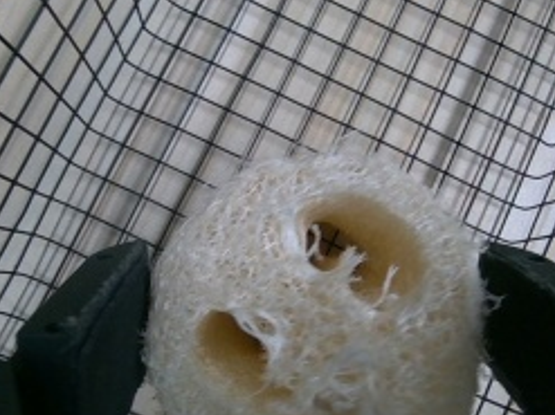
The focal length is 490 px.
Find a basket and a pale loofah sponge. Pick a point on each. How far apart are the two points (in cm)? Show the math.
Basket: pixel (542, 90), depth ≈ 17.8 cm
Pale loofah sponge: pixel (313, 326), depth ≈ 7.8 cm
Gap in the image plane ≈ 11.6 cm
Depth gap = 17.8 - 7.8 = 10.0 cm
Total distance = √(gap in the image plane² + depth gap²) = √(11.6² + 10.0²) = 15.3 cm
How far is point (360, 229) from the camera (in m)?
0.078
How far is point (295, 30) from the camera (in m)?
0.174
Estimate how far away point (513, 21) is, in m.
0.179
